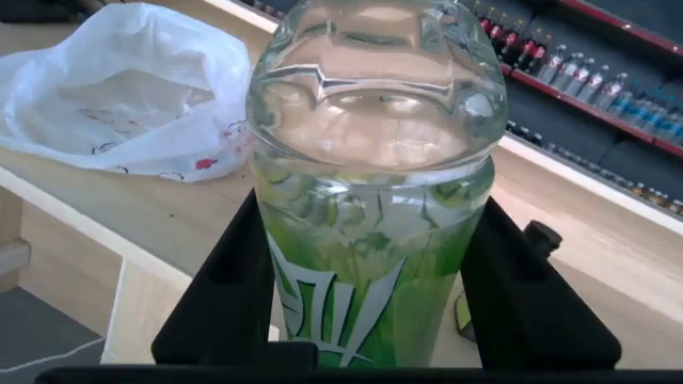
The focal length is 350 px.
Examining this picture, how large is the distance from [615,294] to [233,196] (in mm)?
723

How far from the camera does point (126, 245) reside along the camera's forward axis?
0.298m

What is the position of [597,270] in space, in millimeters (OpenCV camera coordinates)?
(505, 158, 689)

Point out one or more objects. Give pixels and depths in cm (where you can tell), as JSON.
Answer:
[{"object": "bottle", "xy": [374, 203]}, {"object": "bag", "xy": [128, 91], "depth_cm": 54.0}]

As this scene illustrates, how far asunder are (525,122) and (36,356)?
2304mm

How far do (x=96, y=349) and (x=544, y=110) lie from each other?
2.235 metres

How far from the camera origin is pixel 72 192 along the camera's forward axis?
325 mm

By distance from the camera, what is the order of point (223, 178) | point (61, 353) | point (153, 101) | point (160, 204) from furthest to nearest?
point (61, 353) → point (153, 101) → point (223, 178) → point (160, 204)

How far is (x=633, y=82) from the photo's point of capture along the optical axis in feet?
5.581

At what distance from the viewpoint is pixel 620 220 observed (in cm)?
64.4

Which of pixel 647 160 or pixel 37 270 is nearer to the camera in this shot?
pixel 37 270

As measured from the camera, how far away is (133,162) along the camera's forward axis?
355 millimetres

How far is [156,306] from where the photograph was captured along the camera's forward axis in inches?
11.98

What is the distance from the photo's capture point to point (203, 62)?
0.567 metres

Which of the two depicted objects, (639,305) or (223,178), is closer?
(223,178)

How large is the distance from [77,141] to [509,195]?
703mm

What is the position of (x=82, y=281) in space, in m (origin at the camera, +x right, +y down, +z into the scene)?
(-0.862, 0.302, 1.158)

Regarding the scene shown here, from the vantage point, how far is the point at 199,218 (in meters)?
0.369
